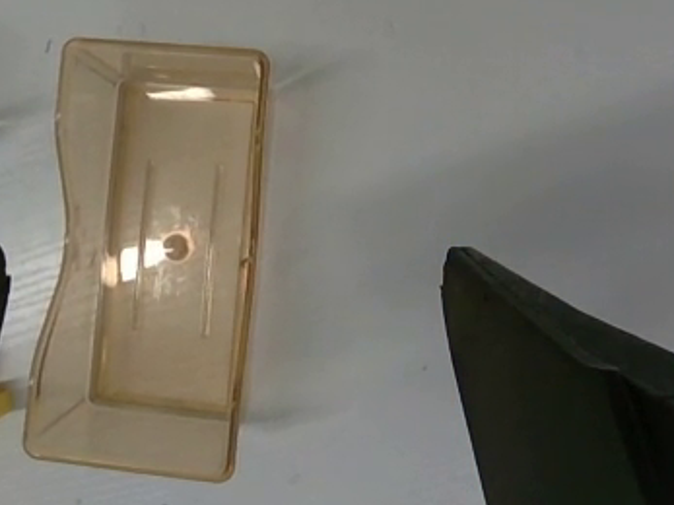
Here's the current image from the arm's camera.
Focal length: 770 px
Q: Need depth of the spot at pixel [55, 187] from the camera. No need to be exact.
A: 343 mm.
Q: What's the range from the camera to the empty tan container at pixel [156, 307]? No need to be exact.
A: 344 mm.
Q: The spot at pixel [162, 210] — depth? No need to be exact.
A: 342 mm.
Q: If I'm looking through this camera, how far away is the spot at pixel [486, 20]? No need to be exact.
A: 341 mm.
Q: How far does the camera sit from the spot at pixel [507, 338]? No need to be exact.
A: 117 mm.
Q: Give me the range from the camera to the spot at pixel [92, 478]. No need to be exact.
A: 349 mm.
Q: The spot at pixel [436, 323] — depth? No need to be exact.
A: 348 mm.
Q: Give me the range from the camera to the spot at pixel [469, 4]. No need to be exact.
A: 340 mm.
